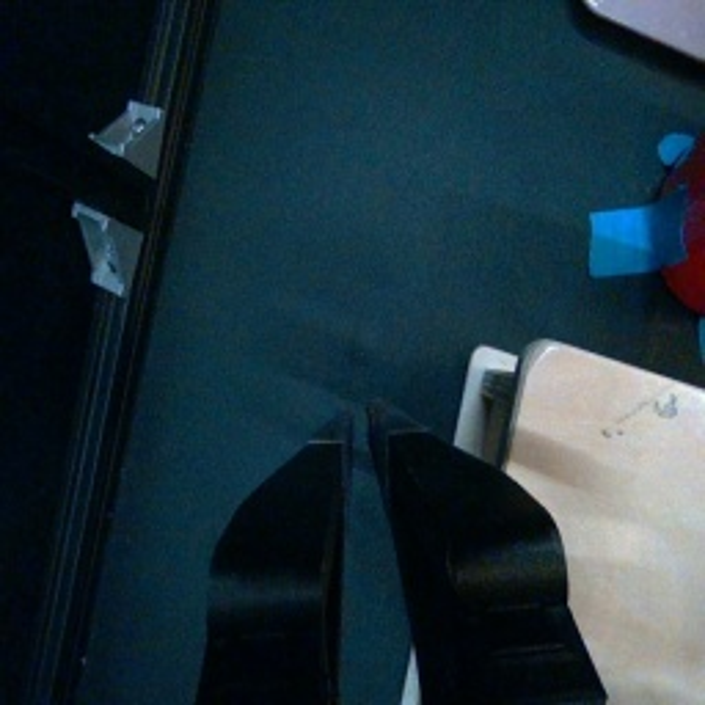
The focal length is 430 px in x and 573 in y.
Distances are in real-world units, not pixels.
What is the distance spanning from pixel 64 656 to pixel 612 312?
356 mm

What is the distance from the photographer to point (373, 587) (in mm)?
249

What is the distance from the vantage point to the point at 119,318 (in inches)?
9.84

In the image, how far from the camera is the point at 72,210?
0.730 ft

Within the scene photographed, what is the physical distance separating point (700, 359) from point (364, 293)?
0.592 feet

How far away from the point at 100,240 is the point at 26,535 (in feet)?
0.439

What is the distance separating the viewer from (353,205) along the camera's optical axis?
0.248m

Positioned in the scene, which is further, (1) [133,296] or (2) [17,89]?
(1) [133,296]

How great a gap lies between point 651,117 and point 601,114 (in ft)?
0.081

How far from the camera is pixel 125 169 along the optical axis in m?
0.233

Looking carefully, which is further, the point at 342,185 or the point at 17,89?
the point at 342,185

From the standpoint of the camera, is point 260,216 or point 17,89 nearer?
point 17,89

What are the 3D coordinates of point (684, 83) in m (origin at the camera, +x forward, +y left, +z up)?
(0.223, -0.174, 0.106)

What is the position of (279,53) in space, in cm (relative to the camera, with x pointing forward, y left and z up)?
(25.2, 4.3, 13.3)

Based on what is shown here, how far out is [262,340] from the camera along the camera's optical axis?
10.06 inches

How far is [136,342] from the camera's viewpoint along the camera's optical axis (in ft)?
0.848

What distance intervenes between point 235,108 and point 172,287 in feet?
0.294

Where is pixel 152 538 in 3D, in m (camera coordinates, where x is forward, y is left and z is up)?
(0.266, 0.124, -0.086)

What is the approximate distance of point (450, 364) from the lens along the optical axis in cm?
24.2

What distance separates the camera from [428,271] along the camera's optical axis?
243 millimetres

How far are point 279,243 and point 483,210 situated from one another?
117 mm
